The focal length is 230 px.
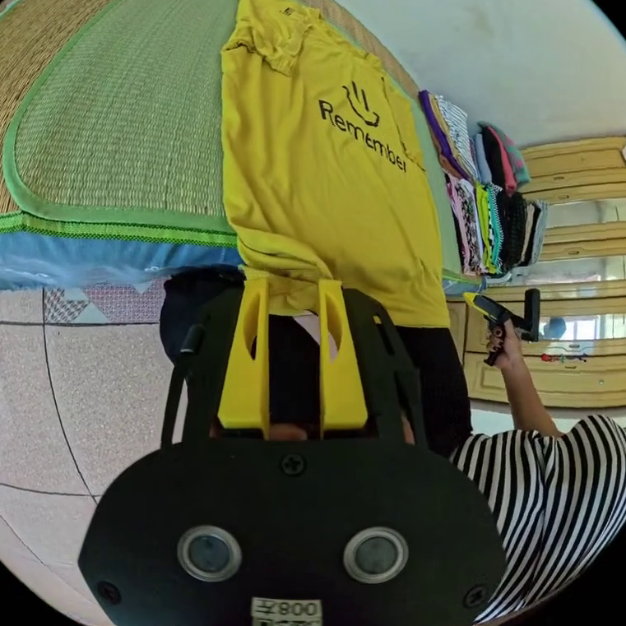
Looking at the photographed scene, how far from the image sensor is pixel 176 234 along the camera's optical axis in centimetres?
17.6

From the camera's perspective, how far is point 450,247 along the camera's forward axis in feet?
2.514

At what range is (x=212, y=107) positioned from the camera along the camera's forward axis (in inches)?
7.16

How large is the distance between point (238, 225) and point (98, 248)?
138mm

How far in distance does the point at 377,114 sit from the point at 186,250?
589 mm

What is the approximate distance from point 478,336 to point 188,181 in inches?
78.47

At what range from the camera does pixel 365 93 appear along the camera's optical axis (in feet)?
1.342

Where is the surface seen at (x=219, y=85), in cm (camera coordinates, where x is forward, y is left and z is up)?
(18.1, 11.2, 28.1)

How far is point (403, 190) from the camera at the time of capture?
49.1 cm

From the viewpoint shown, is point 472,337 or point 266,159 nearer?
point 266,159

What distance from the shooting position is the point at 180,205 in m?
0.174

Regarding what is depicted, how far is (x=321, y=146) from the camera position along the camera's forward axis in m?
0.300

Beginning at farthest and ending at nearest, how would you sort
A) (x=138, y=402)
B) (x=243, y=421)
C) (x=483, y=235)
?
1. (x=483, y=235)
2. (x=138, y=402)
3. (x=243, y=421)

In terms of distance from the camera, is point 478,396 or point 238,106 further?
point 478,396

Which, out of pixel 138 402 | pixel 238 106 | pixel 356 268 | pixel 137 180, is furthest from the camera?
pixel 138 402

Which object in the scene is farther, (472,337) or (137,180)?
(472,337)

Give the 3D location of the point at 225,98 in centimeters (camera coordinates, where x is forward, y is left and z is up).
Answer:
(18.4, 9.9, 25.3)

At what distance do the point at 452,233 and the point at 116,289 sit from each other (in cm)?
124.7

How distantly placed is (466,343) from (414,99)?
66.02 inches

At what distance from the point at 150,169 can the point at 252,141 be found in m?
0.123

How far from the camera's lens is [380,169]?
42.5 cm

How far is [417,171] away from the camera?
56.7cm

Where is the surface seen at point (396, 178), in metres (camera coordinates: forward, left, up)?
(0.472, -0.205, 0.311)
